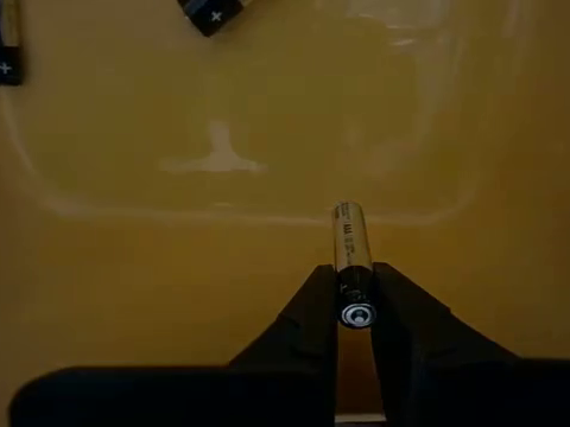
How much distance separates the camera from the AAA battery located at x=349, y=256?
[A] 2.1 inches
[B] 3.9 inches
[C] 7.3 inches
B
How far away does point x=394, y=145 sit from the point where this was shot?
[A] 5.6 inches
[B] 8.8 inches
A
From the camera, how far is point x=124, y=146?
[A] 5.4 inches
[B] 10.2 inches
A
Could you estimate how far point x=508, y=32 is from the camera?
[A] 9.9 inches
[B] 4.9 inches
B
What's the depth to point x=340, y=259?
[A] 4.0 inches
[B] 8.1 inches
A
I'd like the distance from the camera to point x=192, y=279.
[A] 2.5 inches
[B] 5.1 inches
B
